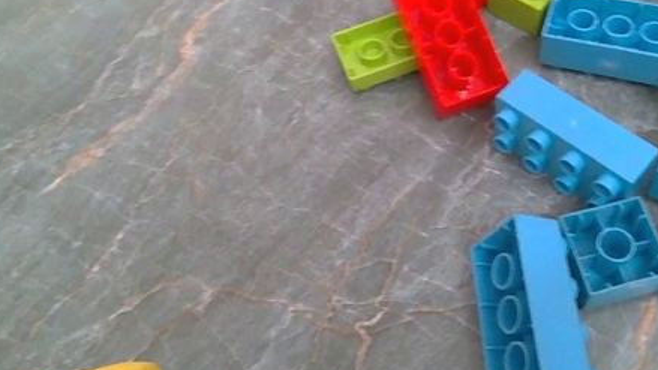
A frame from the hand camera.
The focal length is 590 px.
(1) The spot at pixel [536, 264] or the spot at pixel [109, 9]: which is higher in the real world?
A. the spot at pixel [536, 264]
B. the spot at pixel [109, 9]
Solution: A. the spot at pixel [536, 264]
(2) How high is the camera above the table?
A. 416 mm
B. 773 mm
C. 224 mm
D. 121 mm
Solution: C. 224 mm
